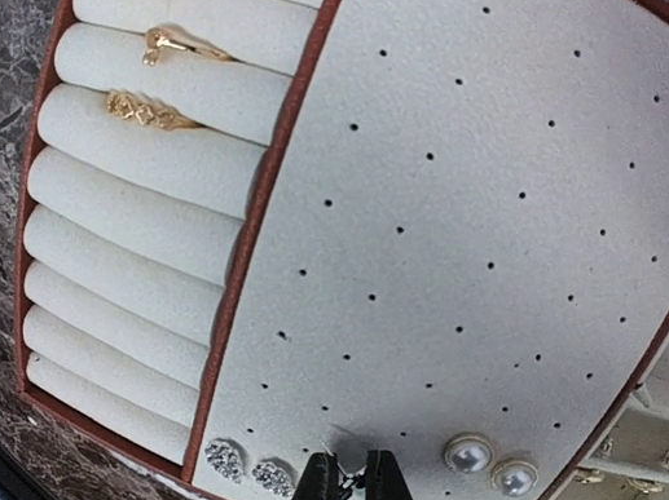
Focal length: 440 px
In this picture, how far from the camera is pixel [212, 207] in cm? Return JSON. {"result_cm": 8.4}
From pixel [208, 314], how far is pixel [211, 295] in cm? Return JSON. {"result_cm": 0.4}
Give the 3D distance separating pixel [474, 304] and pixel [212, 207]. [cm] Return JSON. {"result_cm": 5.4}
